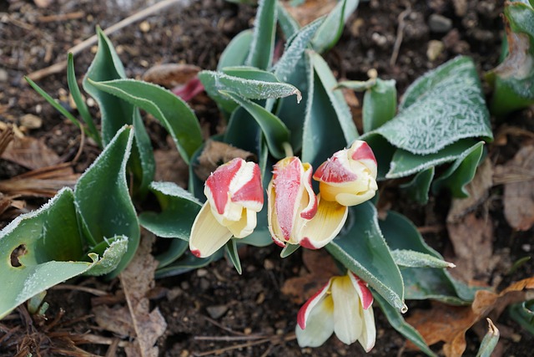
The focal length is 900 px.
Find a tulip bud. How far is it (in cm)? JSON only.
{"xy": [349, 175], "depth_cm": 50.4}
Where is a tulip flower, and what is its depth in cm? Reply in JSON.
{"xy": [227, 206], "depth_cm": 48.8}
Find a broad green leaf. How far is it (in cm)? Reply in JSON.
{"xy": [109, 198], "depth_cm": 57.4}
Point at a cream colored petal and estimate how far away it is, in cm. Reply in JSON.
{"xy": [346, 310], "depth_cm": 55.2}
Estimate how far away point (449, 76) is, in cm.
65.0
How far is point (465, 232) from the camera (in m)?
0.658
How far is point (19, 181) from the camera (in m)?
0.618
